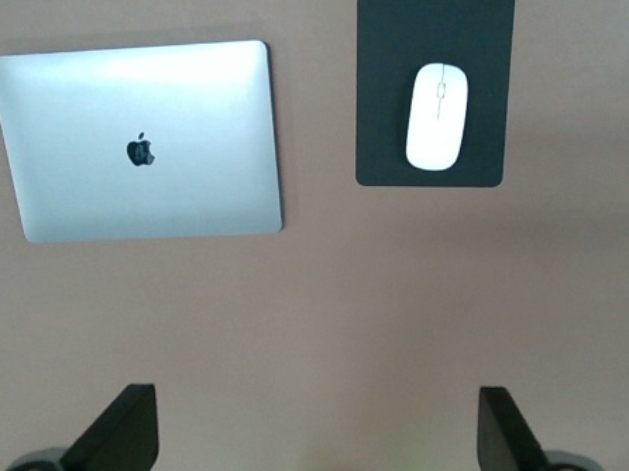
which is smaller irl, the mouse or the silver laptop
mouse

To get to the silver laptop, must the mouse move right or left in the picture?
left

